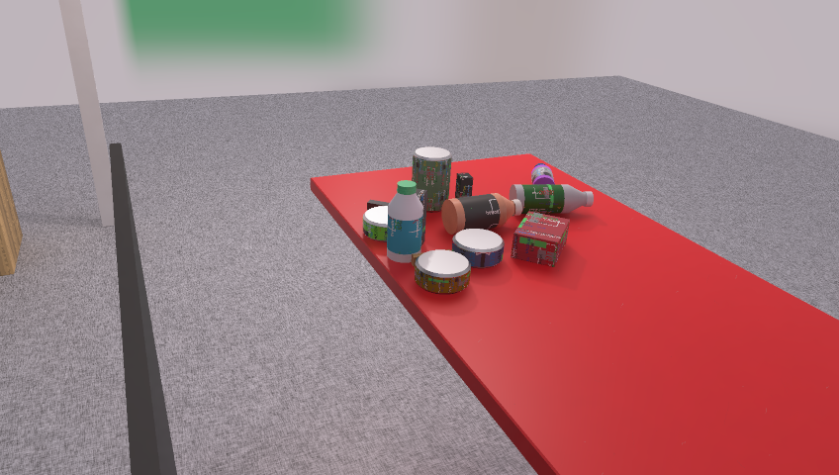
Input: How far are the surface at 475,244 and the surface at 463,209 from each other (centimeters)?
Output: 10.2
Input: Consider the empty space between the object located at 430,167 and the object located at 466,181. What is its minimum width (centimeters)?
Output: 1.8
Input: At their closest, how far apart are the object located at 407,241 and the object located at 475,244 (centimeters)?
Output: 5.1
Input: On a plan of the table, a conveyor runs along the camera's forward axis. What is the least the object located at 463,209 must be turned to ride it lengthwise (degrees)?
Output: 65
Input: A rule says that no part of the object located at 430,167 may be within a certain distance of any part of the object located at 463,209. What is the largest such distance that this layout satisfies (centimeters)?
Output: 5.5
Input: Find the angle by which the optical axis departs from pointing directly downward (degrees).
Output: 64
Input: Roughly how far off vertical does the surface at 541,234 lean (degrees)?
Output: 88
